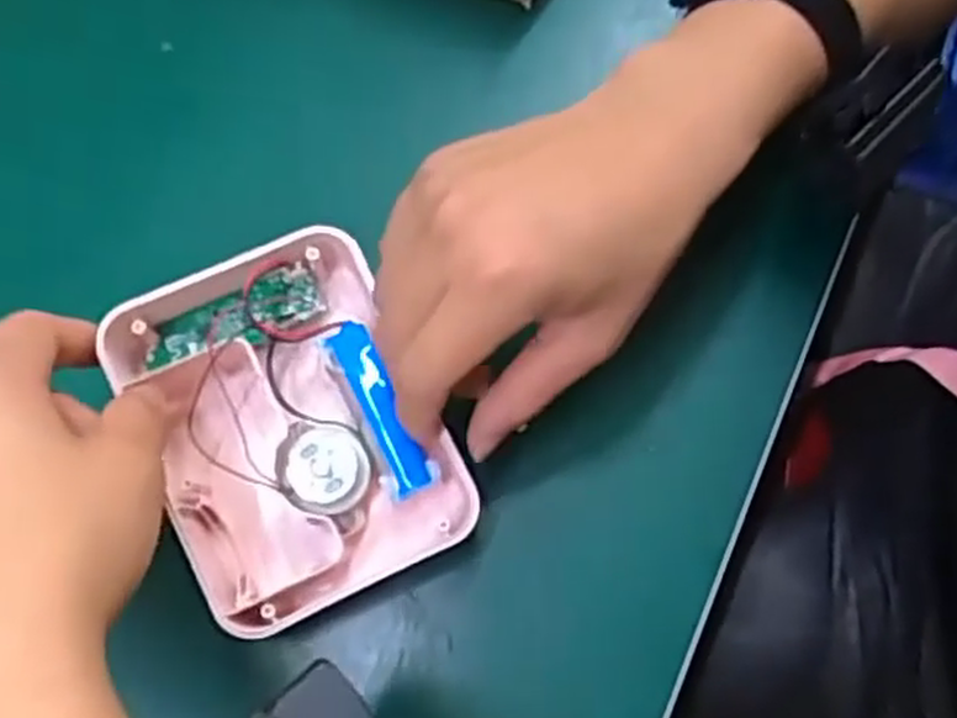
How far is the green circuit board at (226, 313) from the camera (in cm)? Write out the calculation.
Edges: (148, 352), (321, 291)
Physical size ≈ 7.0 cm
Apparent size = √((321 − 148)² + (352 − 291)²) = 183 px
Focal length ≈ 930 px
Depth = focal length × physical size / apparent size = 930 × 7.0 / 183 = 35.6 cm
